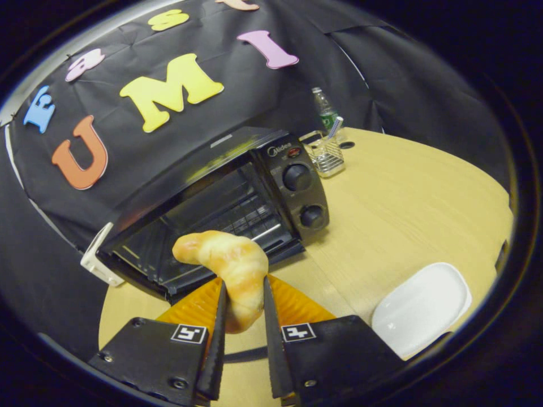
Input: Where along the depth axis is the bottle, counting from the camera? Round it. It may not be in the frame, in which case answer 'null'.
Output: 50 cm
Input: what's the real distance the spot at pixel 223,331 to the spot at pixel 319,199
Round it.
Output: 23 cm
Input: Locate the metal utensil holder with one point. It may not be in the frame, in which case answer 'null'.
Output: 326,155
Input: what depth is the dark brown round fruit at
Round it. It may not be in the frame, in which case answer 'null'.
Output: null
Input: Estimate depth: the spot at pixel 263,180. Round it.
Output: 23 cm
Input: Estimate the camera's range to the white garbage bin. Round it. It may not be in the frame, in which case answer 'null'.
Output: null
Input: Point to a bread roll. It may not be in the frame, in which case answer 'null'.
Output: 224,263
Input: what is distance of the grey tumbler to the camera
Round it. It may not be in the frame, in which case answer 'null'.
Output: null
